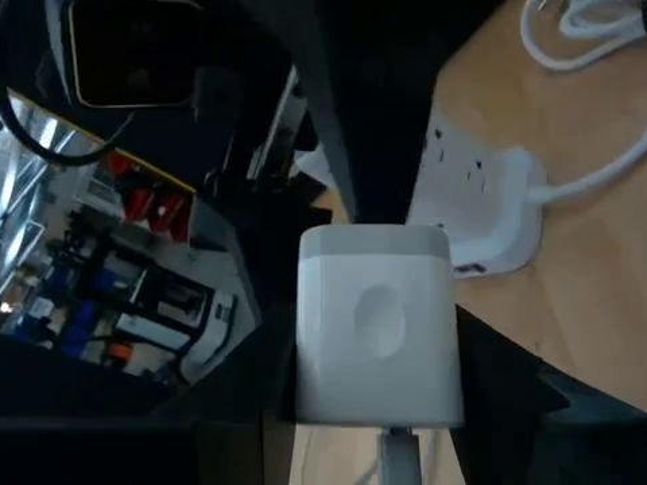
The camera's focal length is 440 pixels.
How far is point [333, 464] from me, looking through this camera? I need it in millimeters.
About 337 mm

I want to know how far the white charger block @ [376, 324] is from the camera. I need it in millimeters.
About 82 mm

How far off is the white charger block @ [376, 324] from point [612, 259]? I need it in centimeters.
About 20.1 cm

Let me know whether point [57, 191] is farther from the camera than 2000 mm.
Yep

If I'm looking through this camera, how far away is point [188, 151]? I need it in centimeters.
About 132.5 cm

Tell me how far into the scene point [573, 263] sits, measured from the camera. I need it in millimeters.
About 243 mm

